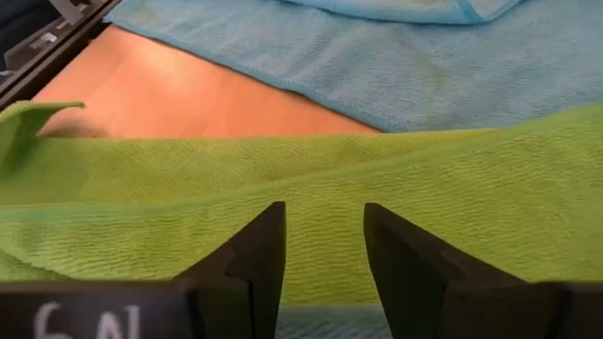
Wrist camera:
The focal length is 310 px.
1. Depth of the point at (46, 206) from the viewer?
A: 0.134 m
B: 0.207 m
A
2. Depth of the point at (284, 169) from the viewer?
A: 0.093 m
B: 0.150 m
B
3. Depth of the point at (529, 155) from the viewer?
A: 0.325 m
B: 0.140 m
C: 0.092 m
D: 0.213 m
B
4. Depth of the point at (293, 156) from the viewer?
A: 0.337 m
B: 0.153 m
C: 1.628 m
D: 0.741 m
B
5. Depth of the point at (313, 37) from the viewer?
A: 0.215 m
B: 0.112 m
A
6. Depth of the point at (272, 227) from the viewer?
A: 0.020 m
B: 0.083 m
C: 0.172 m
D: 0.040 m
B
7. In three-dimensional space, how far apart are the point at (444, 158) and the point at (293, 156)?
A: 0.071 m
B: 0.039 m
A
